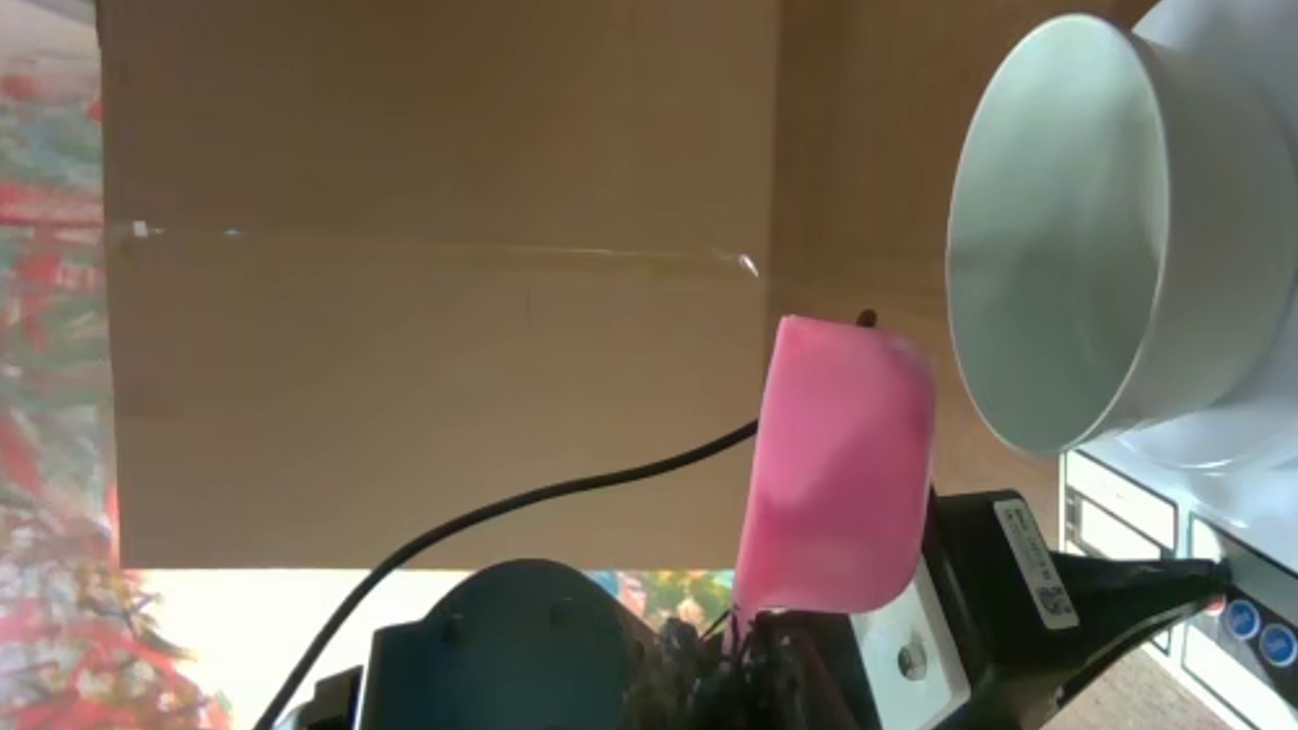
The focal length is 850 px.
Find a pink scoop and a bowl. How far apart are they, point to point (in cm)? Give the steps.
Pink scoop: pixel (847, 422), depth ≈ 10.5 cm
Bowl: pixel (1125, 216), depth ≈ 26.5 cm
Gap in the image plane ≈ 11.9 cm
Depth gap = 26.5 − 10.5 = 16.0 cm
Distance = √(gap in the image plane² + depth gap²) = √(11.9² + 16.0²) = 19.9 cm
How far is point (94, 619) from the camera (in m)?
2.393
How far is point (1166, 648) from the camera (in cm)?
28.4
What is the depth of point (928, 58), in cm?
54.8
